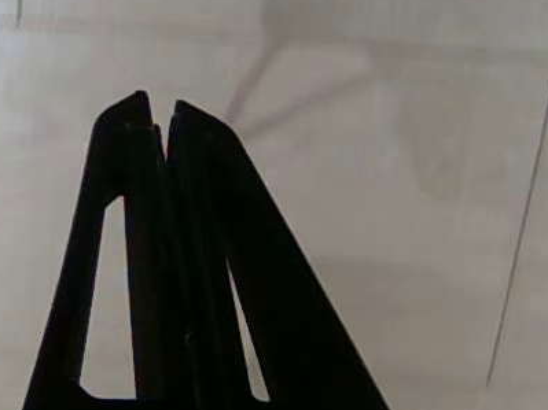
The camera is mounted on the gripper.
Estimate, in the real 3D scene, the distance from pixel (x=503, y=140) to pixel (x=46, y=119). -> Approximately 24.5 cm
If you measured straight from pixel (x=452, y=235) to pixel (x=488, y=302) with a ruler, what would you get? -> Approximately 4.8 cm
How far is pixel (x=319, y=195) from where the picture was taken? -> Approximately 49.9 cm
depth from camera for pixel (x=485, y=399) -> Approximately 55.9 cm
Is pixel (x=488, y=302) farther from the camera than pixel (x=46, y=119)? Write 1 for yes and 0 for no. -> 1
